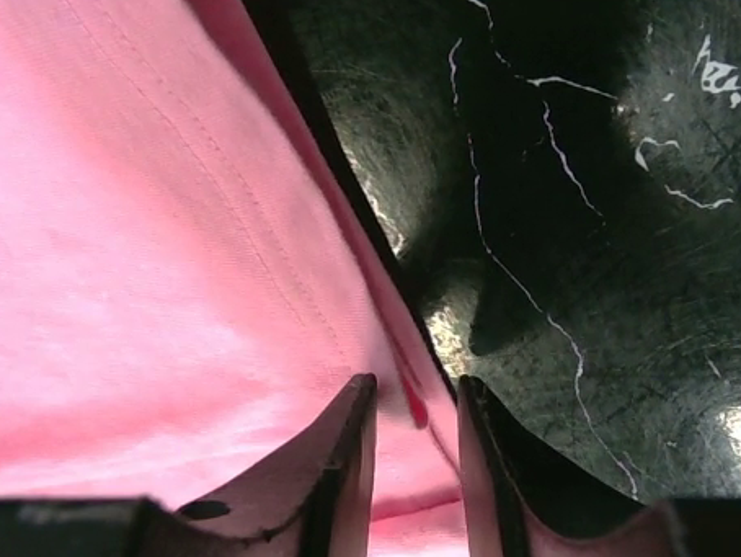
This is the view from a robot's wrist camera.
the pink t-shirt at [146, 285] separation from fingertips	7.2cm
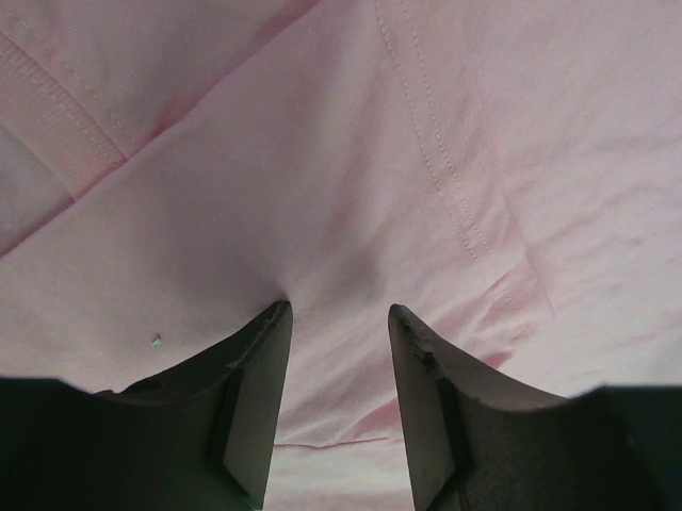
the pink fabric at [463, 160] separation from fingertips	7.0cm
